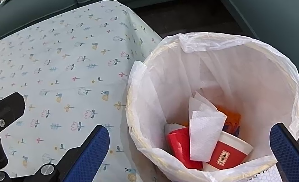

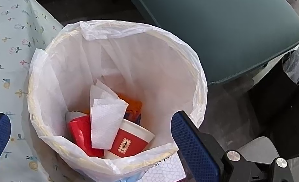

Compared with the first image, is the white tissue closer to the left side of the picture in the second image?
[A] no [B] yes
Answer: [B]
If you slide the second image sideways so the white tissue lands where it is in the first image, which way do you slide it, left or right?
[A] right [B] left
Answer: [A]
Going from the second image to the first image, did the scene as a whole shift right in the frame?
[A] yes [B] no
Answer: [A]
